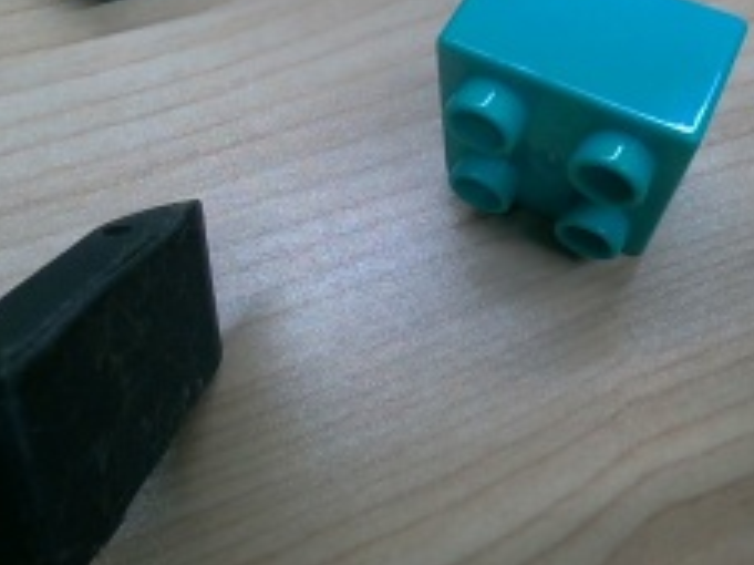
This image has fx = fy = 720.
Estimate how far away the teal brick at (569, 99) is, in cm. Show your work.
Physical size ≈ 3.1 cm
Opposite edges: (439, 45), (696, 152)
Apparent size = sqrt((696 - 439)^2 + (152 - 45)^2) = 278 px
Depth = focal length * physical size / apparent size = 720 * 3.1 / 278 = 8.0 cm
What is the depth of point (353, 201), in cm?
10.9
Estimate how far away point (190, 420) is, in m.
0.10
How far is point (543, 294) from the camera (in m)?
0.10
